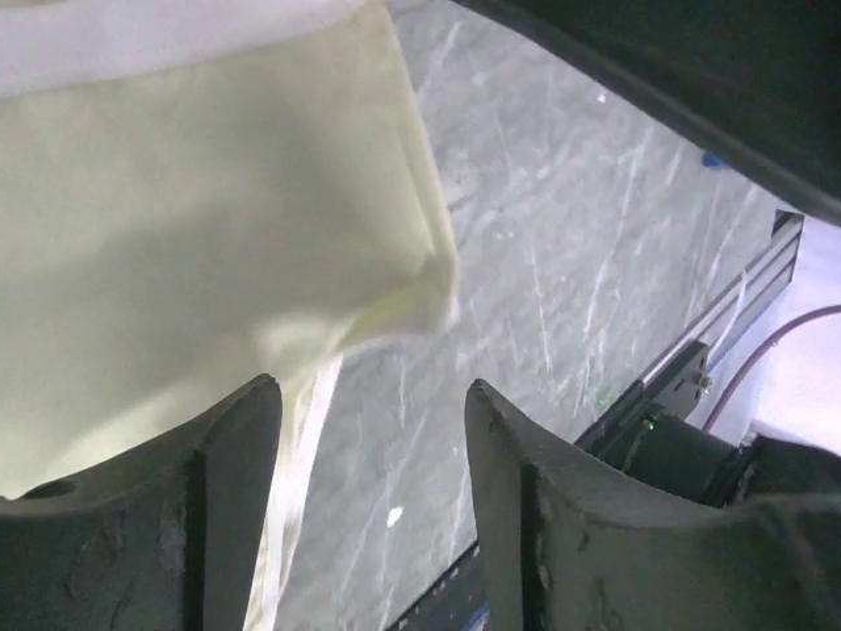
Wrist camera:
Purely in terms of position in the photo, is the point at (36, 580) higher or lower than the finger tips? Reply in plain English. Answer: The point at (36, 580) is lower in the photo.
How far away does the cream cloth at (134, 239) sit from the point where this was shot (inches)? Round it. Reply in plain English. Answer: Roughly 6 in from the viewpoint.
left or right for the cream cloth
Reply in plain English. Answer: Easy: left.
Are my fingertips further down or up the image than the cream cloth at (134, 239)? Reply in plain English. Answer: The fingertips are further down in the image.
